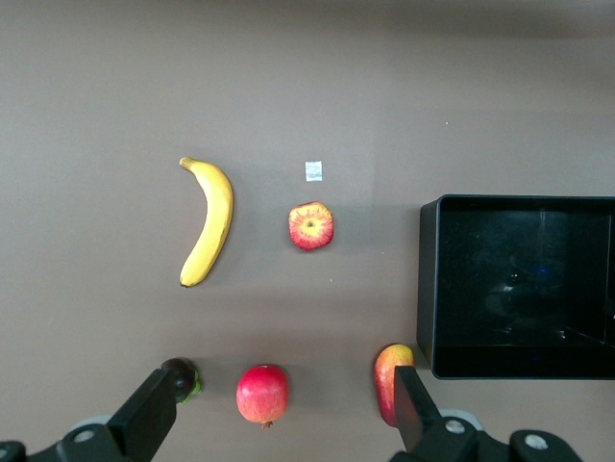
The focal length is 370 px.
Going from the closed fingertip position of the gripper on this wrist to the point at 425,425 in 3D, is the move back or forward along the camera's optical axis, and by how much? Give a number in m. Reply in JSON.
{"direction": "back", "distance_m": 0.051}

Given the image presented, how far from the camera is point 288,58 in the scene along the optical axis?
55.7 cm

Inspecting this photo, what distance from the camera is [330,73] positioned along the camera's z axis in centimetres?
55.9

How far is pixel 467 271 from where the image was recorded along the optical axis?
575 mm

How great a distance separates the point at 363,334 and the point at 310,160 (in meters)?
0.280

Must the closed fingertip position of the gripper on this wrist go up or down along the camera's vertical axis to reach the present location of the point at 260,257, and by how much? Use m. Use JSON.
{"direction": "up", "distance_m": 0.028}

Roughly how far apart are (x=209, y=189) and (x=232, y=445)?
1.311 feet

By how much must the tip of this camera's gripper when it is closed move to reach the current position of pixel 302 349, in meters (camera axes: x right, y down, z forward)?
(-0.002, 0.115, 0.413)

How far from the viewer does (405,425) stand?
0.428ft

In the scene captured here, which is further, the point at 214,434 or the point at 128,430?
the point at 214,434

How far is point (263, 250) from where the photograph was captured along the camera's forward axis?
57.1cm

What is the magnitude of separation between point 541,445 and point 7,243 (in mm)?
703

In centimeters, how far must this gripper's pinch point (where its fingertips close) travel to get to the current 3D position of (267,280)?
41.2

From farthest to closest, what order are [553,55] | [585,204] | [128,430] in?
[553,55], [585,204], [128,430]

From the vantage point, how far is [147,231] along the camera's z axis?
0.567 metres

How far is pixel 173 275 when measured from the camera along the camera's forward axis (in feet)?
1.872

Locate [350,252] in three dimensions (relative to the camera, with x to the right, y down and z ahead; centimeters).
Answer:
(6.1, 2.7, 57.2)

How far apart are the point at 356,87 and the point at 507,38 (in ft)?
0.798

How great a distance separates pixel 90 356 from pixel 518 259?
2.236ft

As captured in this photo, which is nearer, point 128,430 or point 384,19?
point 128,430

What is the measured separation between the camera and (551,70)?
564mm

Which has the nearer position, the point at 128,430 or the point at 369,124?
the point at 128,430

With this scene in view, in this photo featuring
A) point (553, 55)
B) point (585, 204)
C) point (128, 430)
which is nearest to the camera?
point (128, 430)

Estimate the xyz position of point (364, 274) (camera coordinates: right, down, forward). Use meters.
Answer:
(0.083, 0.061, 0.574)

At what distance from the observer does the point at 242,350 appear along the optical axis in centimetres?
57.6

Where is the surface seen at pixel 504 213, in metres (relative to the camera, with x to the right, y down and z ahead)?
(0.299, -0.034, 0.572)

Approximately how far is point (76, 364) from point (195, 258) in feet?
0.854
